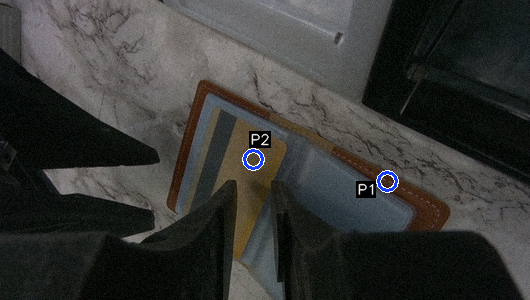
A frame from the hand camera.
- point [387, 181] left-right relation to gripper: right
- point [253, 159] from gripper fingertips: 1.8 cm
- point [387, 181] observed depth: 13.3 cm
